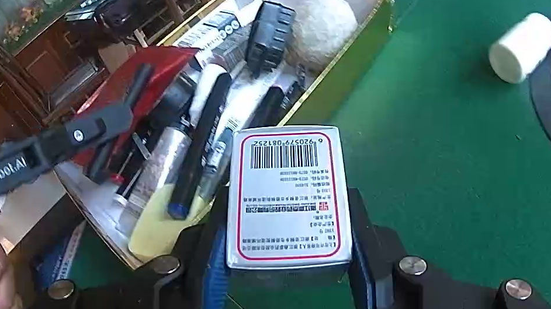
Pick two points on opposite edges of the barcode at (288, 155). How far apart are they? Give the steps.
True size ~ 2.1 cm
Opposite edges: (250, 158), (317, 153)
Size in the image = sqrt((317 - 250)**2 + (158 - 153)**2) = 67 px
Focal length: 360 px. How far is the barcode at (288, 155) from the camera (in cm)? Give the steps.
Distance = focal length * true size / size in the image = 360 * 2.1 / 67 = 11.3 cm
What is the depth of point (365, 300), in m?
0.073
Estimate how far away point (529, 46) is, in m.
0.214
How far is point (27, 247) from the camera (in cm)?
29.8
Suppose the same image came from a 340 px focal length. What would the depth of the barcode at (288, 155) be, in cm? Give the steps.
Distance = focal length * true size / size in the image = 340 * 2.1 / 67 = 10.7 cm
